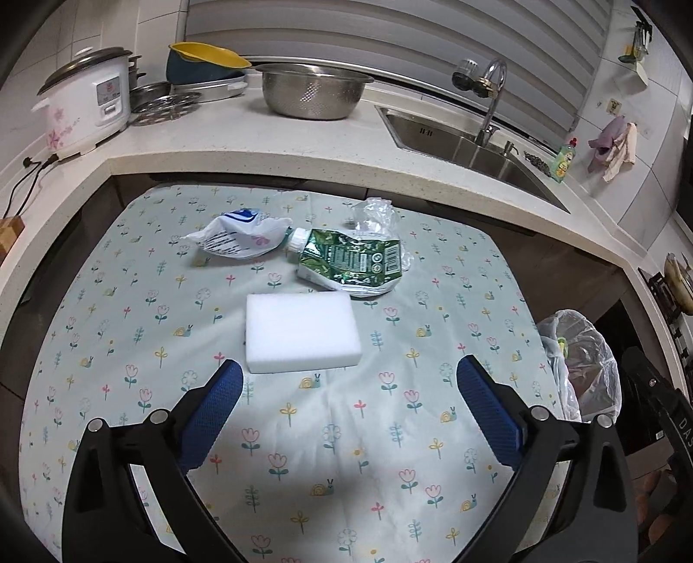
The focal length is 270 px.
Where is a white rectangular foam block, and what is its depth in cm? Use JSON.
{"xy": [301, 330], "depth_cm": 22.5}
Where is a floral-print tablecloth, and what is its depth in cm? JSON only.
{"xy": [347, 455], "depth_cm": 18.8}
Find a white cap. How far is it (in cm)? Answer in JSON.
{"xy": [297, 240], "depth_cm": 28.3}
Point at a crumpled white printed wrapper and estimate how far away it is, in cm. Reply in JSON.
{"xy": [235, 237], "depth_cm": 27.6}
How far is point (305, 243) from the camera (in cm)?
27.9
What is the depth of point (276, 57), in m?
0.646
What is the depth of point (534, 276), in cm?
62.5
